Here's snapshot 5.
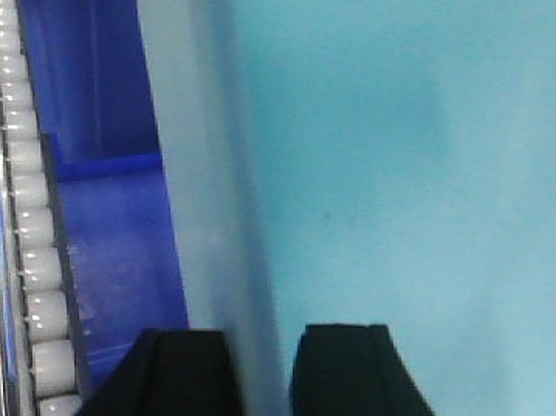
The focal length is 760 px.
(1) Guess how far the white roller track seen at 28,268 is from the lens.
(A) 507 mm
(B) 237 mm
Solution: (A)
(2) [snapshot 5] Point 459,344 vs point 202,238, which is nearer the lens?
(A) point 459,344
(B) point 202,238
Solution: (B)
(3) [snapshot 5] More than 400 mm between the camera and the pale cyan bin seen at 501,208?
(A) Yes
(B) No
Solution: (B)
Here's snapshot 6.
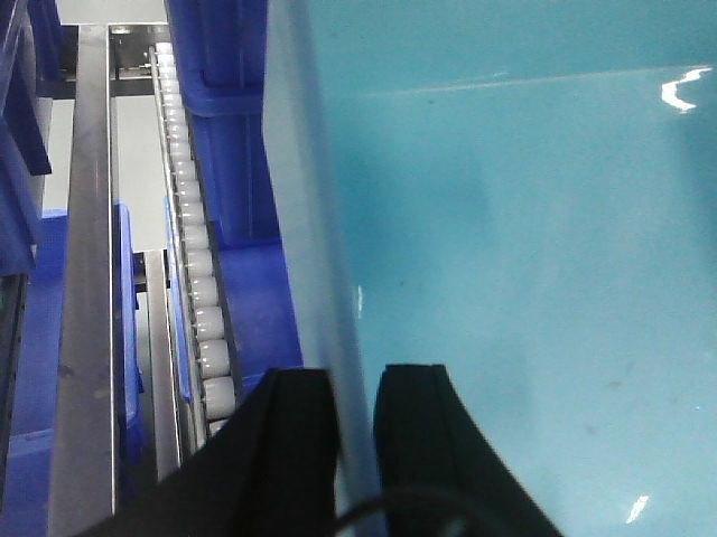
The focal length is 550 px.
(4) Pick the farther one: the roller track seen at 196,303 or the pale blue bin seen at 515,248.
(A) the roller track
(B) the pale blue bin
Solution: (A)
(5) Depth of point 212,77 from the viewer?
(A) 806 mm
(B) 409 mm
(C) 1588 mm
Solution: (B)
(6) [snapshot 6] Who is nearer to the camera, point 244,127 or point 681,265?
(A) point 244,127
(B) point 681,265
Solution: (B)
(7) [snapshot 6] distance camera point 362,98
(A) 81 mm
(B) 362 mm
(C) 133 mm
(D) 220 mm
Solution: (D)
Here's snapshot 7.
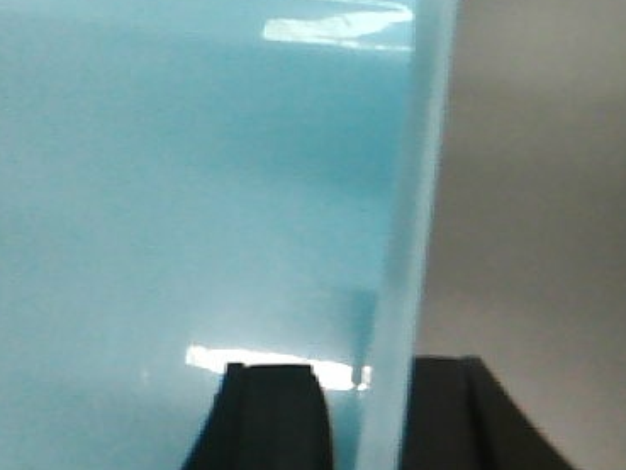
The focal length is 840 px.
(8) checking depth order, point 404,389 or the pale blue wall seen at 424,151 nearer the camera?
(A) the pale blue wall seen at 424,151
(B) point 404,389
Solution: (B)
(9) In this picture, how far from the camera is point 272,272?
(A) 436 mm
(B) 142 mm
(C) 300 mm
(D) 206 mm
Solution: (D)
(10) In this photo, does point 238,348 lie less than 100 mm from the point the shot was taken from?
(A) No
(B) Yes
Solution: (A)
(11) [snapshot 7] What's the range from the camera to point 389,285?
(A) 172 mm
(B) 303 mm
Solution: (A)
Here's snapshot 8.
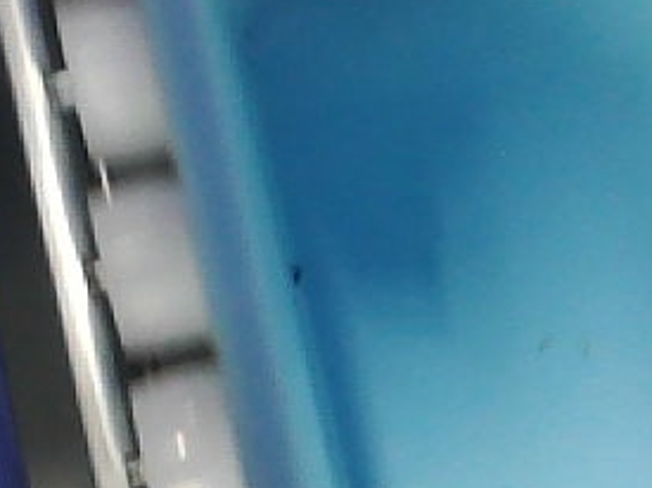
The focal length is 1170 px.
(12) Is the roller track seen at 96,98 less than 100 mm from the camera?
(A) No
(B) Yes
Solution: (A)
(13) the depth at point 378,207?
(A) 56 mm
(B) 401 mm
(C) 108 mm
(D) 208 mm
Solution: (D)
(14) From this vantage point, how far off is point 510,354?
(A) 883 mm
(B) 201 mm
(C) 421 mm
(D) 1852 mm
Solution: (B)
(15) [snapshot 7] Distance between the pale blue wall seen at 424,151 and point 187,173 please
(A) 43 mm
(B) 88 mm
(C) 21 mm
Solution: (B)
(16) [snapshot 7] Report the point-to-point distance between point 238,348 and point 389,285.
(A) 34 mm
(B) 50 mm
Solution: (B)
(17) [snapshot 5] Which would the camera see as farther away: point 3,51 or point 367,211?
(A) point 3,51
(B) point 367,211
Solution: (A)
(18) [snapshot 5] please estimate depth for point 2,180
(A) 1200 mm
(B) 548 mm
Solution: (B)
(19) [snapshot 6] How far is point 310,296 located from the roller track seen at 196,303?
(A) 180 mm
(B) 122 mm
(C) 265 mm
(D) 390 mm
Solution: (D)
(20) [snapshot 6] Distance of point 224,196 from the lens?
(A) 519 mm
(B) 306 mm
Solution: (A)
